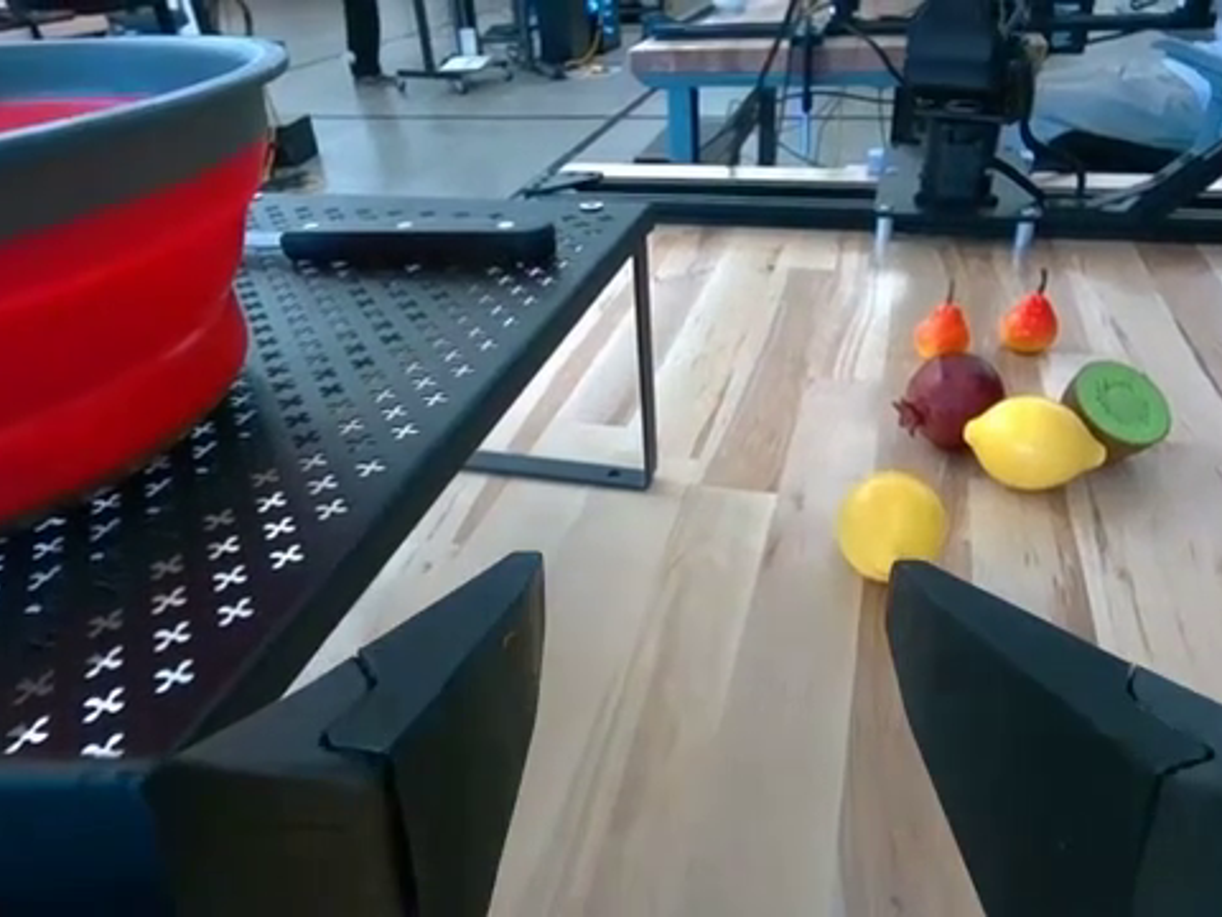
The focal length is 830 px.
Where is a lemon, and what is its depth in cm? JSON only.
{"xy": [1032, 441], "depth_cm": 37.1}
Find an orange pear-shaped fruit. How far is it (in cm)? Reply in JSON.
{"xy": [1032, 317], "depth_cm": 48.9}
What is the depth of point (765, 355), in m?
0.515
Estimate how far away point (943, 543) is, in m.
0.334
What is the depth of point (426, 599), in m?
0.353
